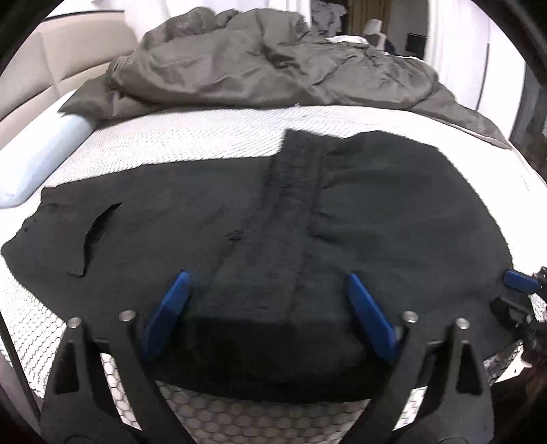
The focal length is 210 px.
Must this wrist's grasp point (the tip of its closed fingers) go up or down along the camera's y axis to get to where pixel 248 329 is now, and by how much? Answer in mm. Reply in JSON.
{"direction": "down", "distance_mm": 36}

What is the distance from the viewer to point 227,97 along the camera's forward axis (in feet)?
1.451

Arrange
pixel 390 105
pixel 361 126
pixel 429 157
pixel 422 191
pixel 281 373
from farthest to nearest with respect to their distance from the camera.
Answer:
pixel 390 105 → pixel 361 126 → pixel 429 157 → pixel 422 191 → pixel 281 373

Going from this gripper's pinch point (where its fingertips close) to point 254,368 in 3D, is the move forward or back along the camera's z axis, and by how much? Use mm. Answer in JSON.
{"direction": "back", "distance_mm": 27}

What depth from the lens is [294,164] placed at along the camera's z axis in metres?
0.193

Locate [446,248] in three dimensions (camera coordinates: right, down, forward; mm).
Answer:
(155, 27, 134)

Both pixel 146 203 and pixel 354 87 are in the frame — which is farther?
pixel 354 87

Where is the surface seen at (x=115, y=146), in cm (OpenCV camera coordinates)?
(-34.1, -15.9, 36.1)

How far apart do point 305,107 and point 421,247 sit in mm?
430

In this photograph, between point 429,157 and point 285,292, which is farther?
point 429,157

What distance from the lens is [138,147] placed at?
0.340 metres

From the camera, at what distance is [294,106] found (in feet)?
1.505

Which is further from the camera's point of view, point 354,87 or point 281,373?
point 354,87

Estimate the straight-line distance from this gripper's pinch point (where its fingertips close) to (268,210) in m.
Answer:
0.053

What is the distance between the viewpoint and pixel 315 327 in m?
0.120

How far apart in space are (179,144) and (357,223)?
31.2cm

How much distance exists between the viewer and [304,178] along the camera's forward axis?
7.19 inches

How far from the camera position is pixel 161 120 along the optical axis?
43.9 centimetres

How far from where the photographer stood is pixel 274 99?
0.443 m

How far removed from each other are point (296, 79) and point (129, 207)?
457mm

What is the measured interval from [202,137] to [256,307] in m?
0.313

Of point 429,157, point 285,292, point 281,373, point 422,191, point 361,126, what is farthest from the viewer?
point 361,126

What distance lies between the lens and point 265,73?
0.430 meters

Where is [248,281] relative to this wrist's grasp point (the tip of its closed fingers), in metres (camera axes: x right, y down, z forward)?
(-0.014, 0.009, 0.010)

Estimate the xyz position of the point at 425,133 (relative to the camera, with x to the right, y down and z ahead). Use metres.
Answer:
(0.405, -0.216, 0.398)

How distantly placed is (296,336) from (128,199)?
209 mm

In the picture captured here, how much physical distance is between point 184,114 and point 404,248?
524 millimetres
